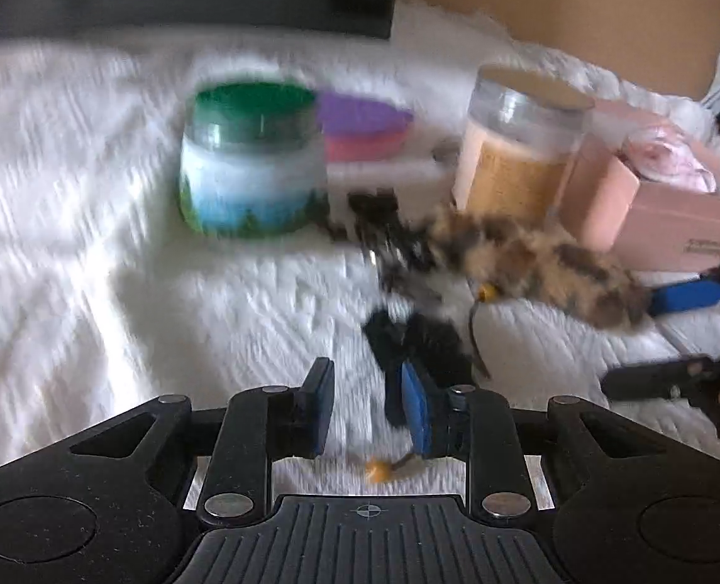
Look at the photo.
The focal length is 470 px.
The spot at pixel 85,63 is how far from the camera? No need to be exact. Looking through the camera, the spot at pixel 85,63 is about 34 centimeters away.
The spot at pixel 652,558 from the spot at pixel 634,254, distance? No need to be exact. From the spot at pixel 652,558 to the spot at pixel 634,254 it is 28 centimeters.
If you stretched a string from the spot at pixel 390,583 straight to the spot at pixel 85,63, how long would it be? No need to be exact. distance from the spot at pixel 390,583 to the spot at pixel 85,63 is roughly 46 centimeters
